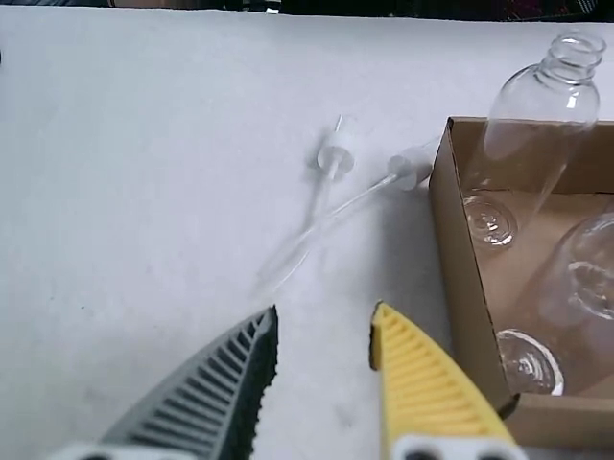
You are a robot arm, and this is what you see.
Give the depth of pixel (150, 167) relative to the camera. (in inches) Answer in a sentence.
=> In this image, the depth of pixel (150, 167) is roughly 9.8 in.
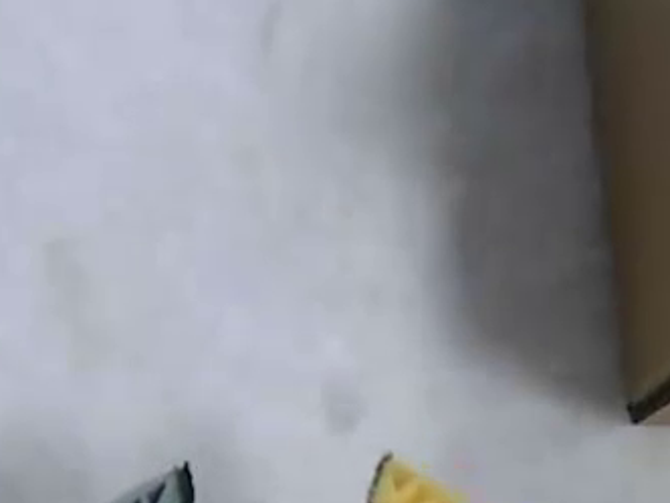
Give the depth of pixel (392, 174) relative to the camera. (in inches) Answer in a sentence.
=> In this image, the depth of pixel (392, 174) is roughly 7.0 in.
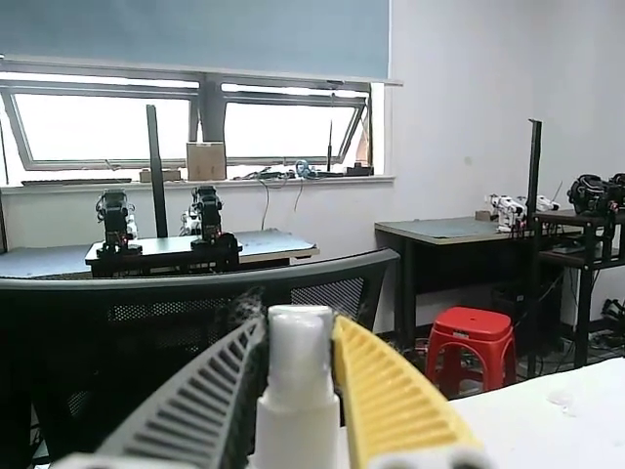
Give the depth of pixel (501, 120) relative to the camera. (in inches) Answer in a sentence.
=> In this image, the depth of pixel (501, 120) is roughly 92.1 in.
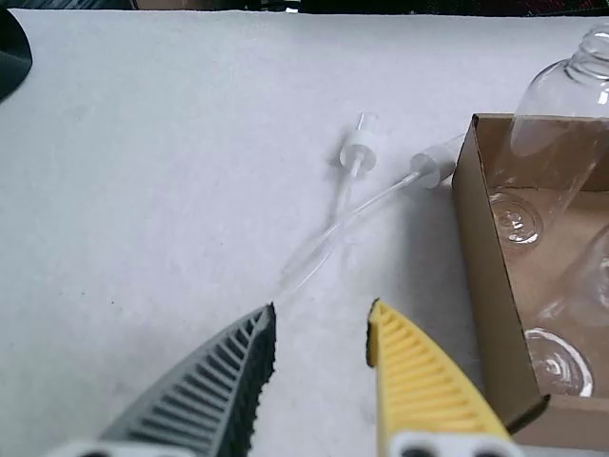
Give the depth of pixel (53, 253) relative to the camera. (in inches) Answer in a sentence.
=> In this image, the depth of pixel (53, 253) is roughly 8.5 in.
